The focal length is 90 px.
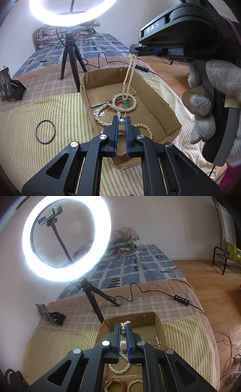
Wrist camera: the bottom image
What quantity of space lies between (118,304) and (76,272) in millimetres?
233

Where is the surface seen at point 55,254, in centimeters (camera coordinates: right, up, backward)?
(-66.3, 46.3, -66.5)

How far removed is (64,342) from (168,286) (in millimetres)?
538

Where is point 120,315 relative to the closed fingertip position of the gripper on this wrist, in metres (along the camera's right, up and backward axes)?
(-0.004, -0.019, -0.230)

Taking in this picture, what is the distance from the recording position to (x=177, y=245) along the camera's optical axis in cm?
110.3

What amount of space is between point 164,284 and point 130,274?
0.273 meters

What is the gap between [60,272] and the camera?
0.674 ft

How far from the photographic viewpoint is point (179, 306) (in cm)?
30.1

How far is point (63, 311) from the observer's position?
48.9cm

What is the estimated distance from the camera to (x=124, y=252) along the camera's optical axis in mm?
913

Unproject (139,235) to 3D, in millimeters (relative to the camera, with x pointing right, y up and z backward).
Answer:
(276, 985, -1125)

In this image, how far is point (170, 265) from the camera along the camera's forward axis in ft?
1.896

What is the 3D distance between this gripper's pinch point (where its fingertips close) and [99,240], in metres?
0.172

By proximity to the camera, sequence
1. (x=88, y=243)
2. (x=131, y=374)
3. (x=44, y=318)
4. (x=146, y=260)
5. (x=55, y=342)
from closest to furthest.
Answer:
(x=131, y=374) < (x=55, y=342) < (x=44, y=318) < (x=146, y=260) < (x=88, y=243)

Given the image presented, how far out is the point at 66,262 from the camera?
2.731 ft

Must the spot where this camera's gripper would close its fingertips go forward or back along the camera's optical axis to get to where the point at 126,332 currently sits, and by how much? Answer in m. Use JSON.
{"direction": "back", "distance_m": 0.028}

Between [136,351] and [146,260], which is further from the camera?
[146,260]

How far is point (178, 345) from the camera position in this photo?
20.5cm

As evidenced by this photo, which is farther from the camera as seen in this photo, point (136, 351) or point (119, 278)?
point (119, 278)

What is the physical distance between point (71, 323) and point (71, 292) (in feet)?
1.148

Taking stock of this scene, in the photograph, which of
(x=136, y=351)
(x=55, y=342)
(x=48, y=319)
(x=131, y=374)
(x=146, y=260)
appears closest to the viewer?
(x=136, y=351)

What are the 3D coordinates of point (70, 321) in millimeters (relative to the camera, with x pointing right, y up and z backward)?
(-257, -105, -410)

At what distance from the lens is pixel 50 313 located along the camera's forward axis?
1.174 ft

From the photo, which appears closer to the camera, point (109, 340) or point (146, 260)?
point (109, 340)

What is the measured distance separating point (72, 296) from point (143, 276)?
517 millimetres

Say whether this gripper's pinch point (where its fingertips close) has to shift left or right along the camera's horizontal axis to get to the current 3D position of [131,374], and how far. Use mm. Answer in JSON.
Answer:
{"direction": "right", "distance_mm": 26}

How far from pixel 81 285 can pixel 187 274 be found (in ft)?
3.963
